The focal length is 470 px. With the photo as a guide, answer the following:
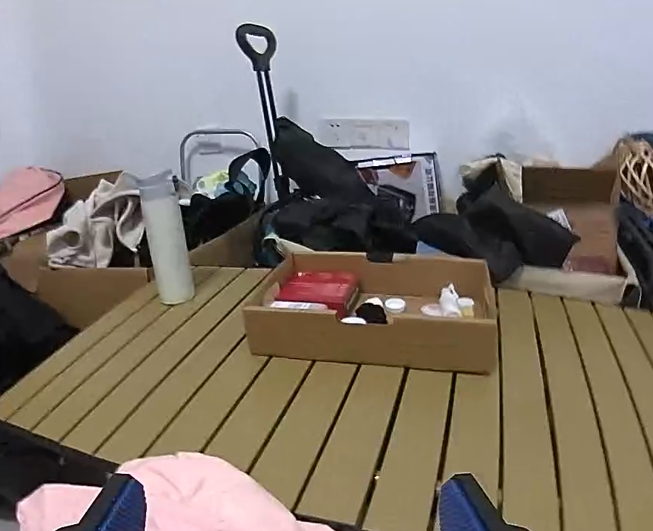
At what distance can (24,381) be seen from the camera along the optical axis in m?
0.567

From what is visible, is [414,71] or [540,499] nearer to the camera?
[540,499]

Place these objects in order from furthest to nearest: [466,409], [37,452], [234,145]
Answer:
1. [234,145]
2. [37,452]
3. [466,409]

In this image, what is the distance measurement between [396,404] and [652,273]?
1.813ft

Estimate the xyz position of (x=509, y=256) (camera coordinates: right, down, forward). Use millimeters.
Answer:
(322, -25, 785)

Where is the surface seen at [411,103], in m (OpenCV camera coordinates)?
(0.236, -0.456, 1.237)

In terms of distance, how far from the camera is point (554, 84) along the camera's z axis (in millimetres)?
1083

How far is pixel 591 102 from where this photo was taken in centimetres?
105.9

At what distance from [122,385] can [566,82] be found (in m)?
1.231

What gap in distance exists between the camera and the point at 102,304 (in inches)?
38.78

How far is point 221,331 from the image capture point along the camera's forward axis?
0.673 metres

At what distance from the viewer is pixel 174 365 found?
592mm

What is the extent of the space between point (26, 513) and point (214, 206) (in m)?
0.857

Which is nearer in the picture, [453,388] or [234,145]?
[453,388]

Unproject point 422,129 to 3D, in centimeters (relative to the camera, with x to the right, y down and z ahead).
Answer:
(26.5, -38.4, 125.1)

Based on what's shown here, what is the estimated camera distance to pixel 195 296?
80.1cm

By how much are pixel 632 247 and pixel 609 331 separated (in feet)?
1.090

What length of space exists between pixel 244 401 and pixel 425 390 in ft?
0.683

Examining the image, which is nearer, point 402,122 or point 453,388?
point 453,388

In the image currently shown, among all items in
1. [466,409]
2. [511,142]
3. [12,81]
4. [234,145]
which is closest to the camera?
[466,409]

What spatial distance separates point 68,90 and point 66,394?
1456mm

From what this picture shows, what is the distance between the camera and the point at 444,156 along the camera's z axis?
1.254 metres

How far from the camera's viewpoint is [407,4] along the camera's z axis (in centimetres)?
114.2
